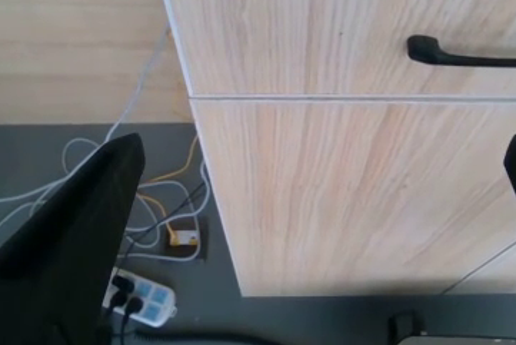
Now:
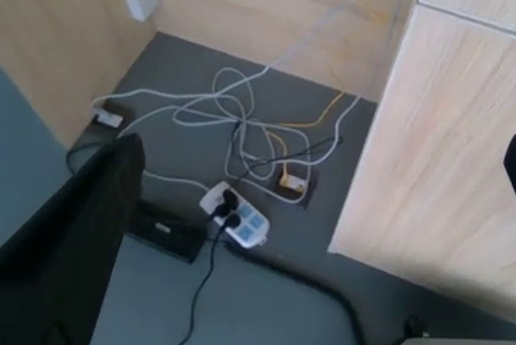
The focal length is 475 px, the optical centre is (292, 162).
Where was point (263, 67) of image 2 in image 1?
[112, 126]
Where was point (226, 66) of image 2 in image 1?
[71, 138]
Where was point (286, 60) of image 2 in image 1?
[132, 112]
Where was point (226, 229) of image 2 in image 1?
[131, 316]
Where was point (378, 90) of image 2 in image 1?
hidden
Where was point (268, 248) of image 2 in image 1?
[181, 317]
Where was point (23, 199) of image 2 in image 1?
out of view
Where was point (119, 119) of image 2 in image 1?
out of view
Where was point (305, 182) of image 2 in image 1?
[196, 232]
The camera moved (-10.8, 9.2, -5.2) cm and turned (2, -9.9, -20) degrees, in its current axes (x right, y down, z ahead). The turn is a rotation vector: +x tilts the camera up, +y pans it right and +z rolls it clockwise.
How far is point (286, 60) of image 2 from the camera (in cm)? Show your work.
In image 1: (132, 112)
Lens distortion: small
With the camera's turn undone = (132, 112) rotated by (-2, 9.9, 20) degrees = (241, 94)
Parallax in x = 241 - 286 = -45 px
Pixels from centre = 241 - 292 = -51 px
Depth = (focal length * move right - pixels from centre * move ahead) / parallax = (475 * (-10.8) - (-51) * (-5.2)) / (-45) = (-5130 - 265.2) / (-45) = -5395.2 / (-45) = 119.9 cm
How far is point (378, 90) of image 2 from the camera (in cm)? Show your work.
In image 1: hidden, so can't triangulate
Estimated depth: about 116.0 cm
